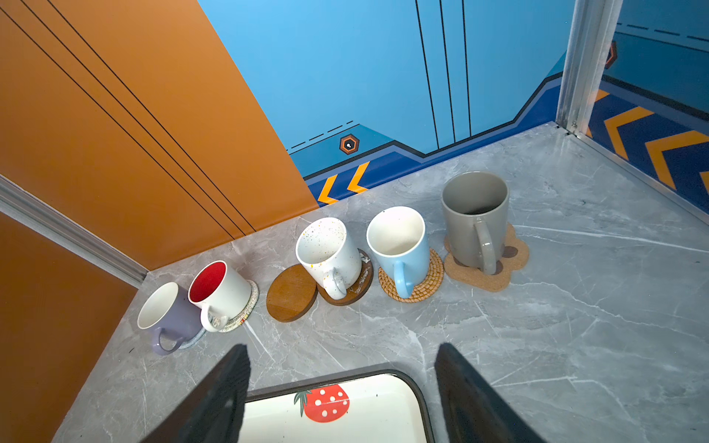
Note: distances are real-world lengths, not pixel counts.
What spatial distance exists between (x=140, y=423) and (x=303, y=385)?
0.318m

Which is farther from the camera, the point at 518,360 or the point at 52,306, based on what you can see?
the point at 52,306

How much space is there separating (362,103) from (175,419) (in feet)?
1.704

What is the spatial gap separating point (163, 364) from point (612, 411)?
0.688 m

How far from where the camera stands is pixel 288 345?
422 millimetres

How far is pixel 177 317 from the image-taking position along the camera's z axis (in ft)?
1.545

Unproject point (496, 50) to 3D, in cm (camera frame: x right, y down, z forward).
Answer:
(27.8, -28.3, 45.9)

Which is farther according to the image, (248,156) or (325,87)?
(248,156)

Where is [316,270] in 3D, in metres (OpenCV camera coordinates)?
(-0.045, 0.079, 0.377)

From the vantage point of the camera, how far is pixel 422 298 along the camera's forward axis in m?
0.382

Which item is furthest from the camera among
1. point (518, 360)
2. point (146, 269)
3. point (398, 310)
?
point (146, 269)

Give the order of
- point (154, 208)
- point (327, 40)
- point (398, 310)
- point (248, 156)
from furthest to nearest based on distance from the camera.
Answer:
point (154, 208) > point (248, 156) > point (327, 40) > point (398, 310)

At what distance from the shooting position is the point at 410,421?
0.955 ft

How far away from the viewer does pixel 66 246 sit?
641 mm

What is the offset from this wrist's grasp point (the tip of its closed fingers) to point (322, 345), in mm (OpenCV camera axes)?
(-37, 147, 306)

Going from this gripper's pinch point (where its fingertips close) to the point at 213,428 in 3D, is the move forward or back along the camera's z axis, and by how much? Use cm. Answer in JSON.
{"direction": "back", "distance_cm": 2.2}

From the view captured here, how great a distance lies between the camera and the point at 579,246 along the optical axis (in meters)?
0.348

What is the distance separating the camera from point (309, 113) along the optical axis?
512 millimetres

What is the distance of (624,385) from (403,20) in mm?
533

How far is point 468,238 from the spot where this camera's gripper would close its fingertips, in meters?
0.290

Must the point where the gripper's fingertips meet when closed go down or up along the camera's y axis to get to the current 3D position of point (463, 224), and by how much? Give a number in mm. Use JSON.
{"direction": "up", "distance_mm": 39}

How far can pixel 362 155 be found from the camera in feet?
1.907

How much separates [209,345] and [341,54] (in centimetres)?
57.6

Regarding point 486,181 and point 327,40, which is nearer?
point 486,181

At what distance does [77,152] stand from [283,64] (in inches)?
19.01

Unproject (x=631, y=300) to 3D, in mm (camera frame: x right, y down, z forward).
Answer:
(334, 95, 291)

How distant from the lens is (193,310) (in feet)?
1.647
